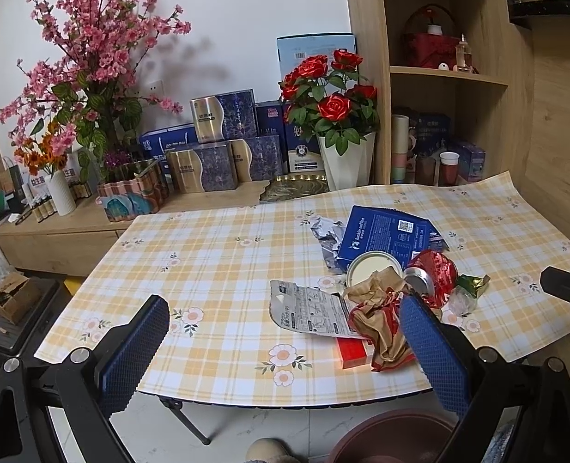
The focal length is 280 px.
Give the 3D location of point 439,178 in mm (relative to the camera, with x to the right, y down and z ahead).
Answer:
(500, -165, 816)

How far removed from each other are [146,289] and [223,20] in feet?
3.128

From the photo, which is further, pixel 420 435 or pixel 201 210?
pixel 201 210

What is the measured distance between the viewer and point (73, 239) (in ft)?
2.939

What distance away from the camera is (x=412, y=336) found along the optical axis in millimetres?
100

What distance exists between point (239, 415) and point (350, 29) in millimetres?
1340

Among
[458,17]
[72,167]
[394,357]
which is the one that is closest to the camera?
[394,357]

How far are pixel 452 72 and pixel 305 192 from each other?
57.5cm

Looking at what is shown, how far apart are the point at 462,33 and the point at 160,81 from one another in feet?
3.921

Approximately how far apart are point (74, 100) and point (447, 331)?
1.220 meters

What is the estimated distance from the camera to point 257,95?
0.986 meters

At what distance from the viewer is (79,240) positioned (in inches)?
35.33

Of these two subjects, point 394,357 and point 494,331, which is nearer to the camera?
point 394,357

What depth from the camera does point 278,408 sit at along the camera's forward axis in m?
0.311

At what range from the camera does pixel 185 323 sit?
0.438 m

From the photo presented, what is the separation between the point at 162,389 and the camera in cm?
32.8

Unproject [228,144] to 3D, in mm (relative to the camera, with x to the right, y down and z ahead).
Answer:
(-189, -290, 908)

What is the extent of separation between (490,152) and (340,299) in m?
0.787

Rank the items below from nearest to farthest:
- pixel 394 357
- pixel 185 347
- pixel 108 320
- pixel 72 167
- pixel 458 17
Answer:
pixel 394 357, pixel 185 347, pixel 108 320, pixel 458 17, pixel 72 167

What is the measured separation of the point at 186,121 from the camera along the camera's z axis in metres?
1.050

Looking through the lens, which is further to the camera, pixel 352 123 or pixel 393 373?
pixel 352 123

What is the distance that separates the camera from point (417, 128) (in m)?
0.866

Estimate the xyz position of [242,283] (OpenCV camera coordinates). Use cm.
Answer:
(-7.8, 9.7, 51.4)
